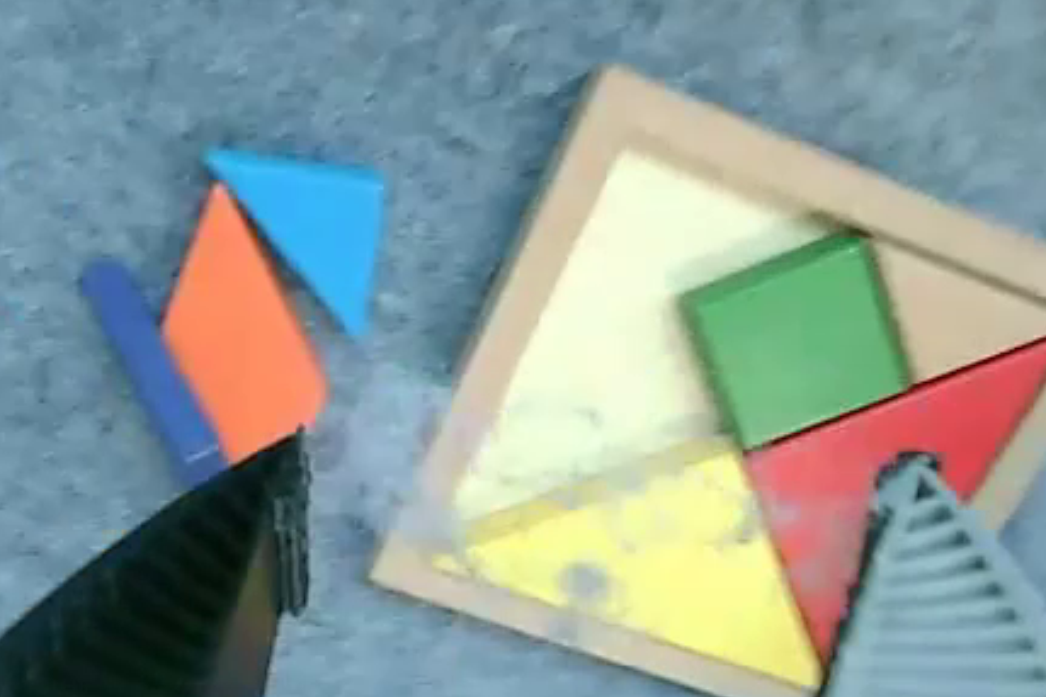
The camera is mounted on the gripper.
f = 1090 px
**Question:** From where this photo was taken, how far away is the tan triangle at column 959, row 319, in cm? Digits only.
**Answer:** 21.9

**Question:** How wide is the green square, for grasping purposes, in cm? Digits only.
**Answer:** 3.7

**Question:** how far away is the blue triangle at column 316, row 212 from the camera in this shot
[cm] Digits only.
**Answer:** 21.0

